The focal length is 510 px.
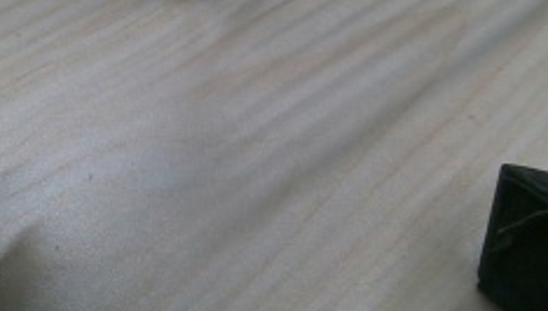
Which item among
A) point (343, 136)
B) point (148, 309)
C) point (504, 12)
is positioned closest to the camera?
point (148, 309)

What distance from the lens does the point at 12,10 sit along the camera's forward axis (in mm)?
119

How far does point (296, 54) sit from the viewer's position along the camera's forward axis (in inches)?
4.83

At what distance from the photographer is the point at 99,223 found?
98 millimetres

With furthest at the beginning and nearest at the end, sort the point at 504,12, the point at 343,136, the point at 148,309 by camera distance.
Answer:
the point at 504,12
the point at 343,136
the point at 148,309

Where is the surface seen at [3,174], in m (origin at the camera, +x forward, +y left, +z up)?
(0.100, 0.057, -0.004)

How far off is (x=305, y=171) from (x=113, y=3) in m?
0.064

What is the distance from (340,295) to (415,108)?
0.153ft

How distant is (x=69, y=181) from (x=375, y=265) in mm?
64

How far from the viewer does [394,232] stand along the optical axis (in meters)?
0.106

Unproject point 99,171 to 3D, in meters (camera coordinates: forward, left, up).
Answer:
(0.103, 0.037, -0.003)

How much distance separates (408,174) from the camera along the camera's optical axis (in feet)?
0.369

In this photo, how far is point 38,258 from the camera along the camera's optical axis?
93 mm

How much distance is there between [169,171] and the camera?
0.345 feet

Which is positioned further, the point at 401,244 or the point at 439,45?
the point at 439,45

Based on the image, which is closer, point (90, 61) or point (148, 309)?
point (148, 309)

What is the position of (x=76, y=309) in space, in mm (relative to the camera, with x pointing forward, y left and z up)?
(90, 37, -29)

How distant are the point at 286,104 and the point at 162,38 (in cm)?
3.4

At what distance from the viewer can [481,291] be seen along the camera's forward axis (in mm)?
103

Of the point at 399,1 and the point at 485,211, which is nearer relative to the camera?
the point at 485,211

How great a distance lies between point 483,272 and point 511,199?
0.95 inches

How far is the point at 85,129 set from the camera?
4.21 inches

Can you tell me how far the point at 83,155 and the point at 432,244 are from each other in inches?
2.89
